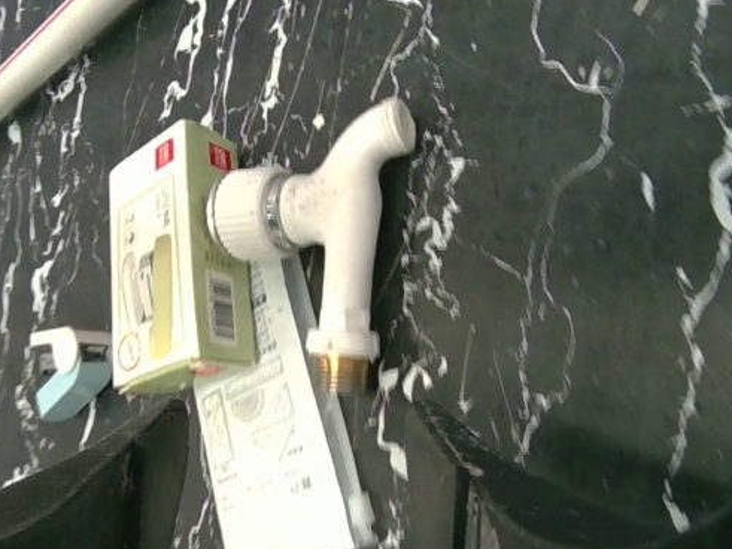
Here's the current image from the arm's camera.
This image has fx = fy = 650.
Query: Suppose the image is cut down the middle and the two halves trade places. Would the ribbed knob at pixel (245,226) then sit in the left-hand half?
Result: no
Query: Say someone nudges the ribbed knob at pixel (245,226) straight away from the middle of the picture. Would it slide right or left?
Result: left
